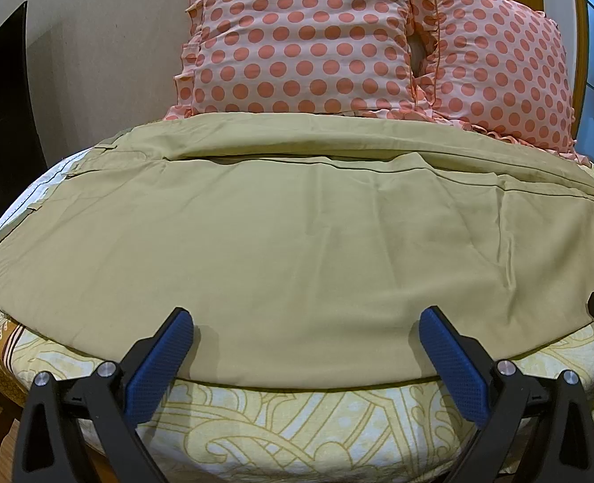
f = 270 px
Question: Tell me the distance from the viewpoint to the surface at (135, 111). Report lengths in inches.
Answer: The camera is 22.1 inches from the surface at (135, 111).

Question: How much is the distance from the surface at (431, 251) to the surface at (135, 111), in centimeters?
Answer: Looks like 73.5 centimeters.

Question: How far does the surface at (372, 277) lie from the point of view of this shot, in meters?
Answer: The surface at (372, 277) sits about 0.133 meters away.

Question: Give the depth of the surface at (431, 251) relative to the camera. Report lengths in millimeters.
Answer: Somewhere near 151 millimeters.

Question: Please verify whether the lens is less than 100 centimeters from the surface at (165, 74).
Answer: Yep

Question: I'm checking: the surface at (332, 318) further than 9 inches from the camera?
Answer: Nope

